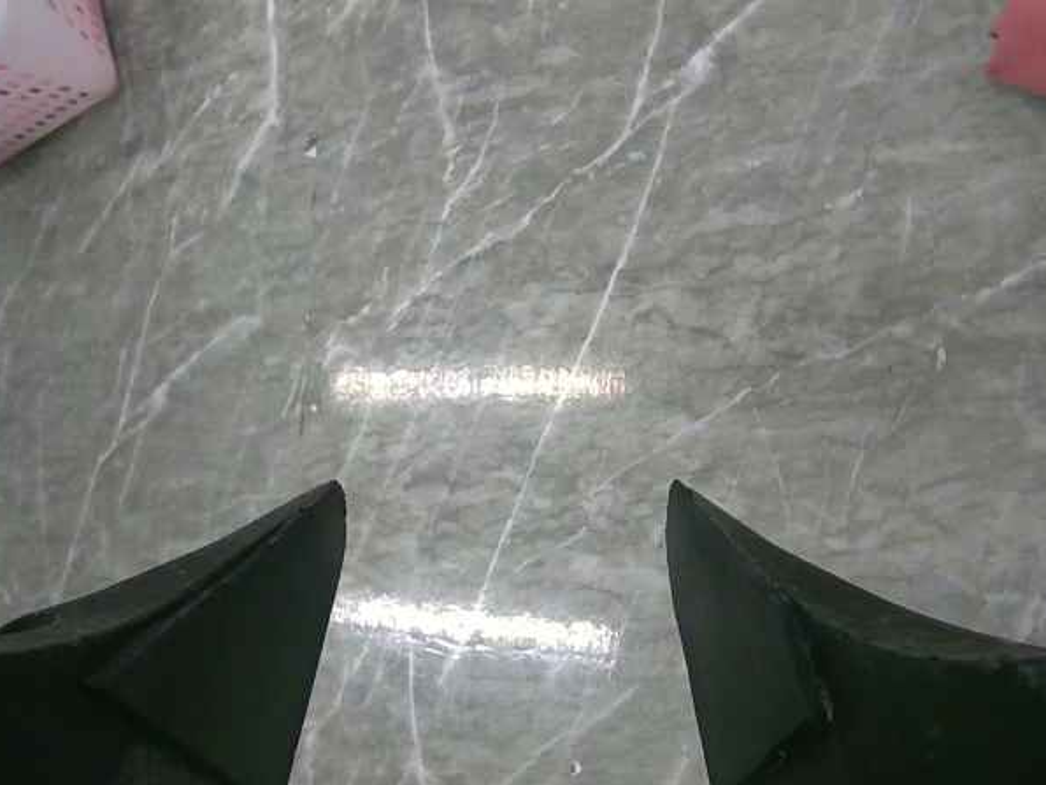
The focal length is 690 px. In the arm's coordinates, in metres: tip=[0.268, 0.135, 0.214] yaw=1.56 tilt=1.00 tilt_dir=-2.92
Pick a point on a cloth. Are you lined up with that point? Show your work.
Cloth: pixel (1032, 30)
Going straight down, the gripper lands at: (661, 488)
Offset right in the image ~ 0.155 m
Offset up in the image ~ 0.183 m
Image right, in the arm's axes = (cos(yaw), sin(yaw)) = (cos(1.56), sin(1.56)) = (0.011, 1.000)
Image up, in the arm's axes = (-sin(yaw), cos(yaw)) = (-1.000, 0.011)
Move = offset right * image right + offset up * image up = 0.155 * (0.011, 1.000) + 0.183 * (-1.000, 0.011) = (-0.181, 0.157) m
New position = tip + move = (0.268, 0.135) + (-0.181, 0.157) = (0.087, 0.292) m
Length of the move = sqrt((-0.181)**2 + 0.157**2) = 0.240 m
Lined up (within 0.02 m)? 0.240 >= 0.02, so no
